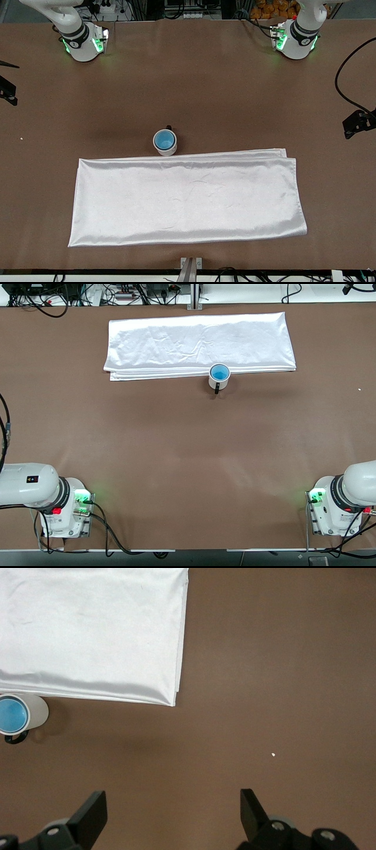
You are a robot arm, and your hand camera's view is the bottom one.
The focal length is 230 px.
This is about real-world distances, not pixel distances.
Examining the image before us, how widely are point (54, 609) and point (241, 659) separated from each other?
495 millimetres

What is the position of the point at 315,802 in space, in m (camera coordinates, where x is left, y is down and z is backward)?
(-0.358, 0.263, -0.638)

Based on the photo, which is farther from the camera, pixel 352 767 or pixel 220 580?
pixel 352 767

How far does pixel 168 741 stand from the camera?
611 mm

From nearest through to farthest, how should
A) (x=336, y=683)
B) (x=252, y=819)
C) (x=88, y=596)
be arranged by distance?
1. (x=252, y=819)
2. (x=88, y=596)
3. (x=336, y=683)

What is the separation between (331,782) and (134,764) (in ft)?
1.809

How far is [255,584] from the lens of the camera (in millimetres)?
578

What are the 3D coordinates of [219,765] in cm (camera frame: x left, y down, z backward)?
(-8.0, 15.1, -62.1)

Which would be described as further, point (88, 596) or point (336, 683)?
point (336, 683)

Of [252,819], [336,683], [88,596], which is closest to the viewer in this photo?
[252,819]

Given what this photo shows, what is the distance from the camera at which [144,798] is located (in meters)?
0.624

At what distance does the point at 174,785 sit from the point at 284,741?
322 millimetres

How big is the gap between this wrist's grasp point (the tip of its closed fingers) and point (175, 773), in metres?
0.470

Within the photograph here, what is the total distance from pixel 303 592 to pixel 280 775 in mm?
493

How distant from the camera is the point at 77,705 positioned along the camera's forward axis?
0.596 metres

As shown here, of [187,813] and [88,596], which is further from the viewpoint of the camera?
[187,813]

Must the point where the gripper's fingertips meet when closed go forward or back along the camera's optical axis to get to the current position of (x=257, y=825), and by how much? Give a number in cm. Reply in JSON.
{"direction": "back", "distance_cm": 5.0}

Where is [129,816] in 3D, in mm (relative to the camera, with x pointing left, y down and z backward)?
(166, 295, -628)

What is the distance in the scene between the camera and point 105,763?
61.2 cm

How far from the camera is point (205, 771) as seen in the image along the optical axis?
62.1 centimetres

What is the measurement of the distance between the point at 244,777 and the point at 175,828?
24.0cm

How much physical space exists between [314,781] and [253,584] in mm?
557

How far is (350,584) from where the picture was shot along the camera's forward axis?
1.913 feet

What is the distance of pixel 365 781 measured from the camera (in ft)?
2.085

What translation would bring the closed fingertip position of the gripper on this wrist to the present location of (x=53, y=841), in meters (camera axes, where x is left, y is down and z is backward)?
(0.048, -0.004, 0.067)

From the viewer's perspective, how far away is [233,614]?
0.584 meters

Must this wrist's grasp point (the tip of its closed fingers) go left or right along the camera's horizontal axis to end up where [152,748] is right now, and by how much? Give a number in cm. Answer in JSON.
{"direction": "left", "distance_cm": 9.0}
